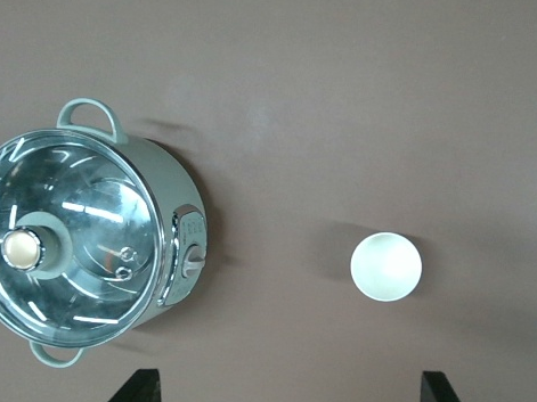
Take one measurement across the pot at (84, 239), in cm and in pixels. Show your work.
Real size ~ 23.7 cm
Edge pixels: (19, 135), (141, 323)
Size in pixels = sqrt((141 - 19)**2 + (323 - 135)**2) = 224 px
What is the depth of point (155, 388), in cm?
14.9
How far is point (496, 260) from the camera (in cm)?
55.1
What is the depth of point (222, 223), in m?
0.59
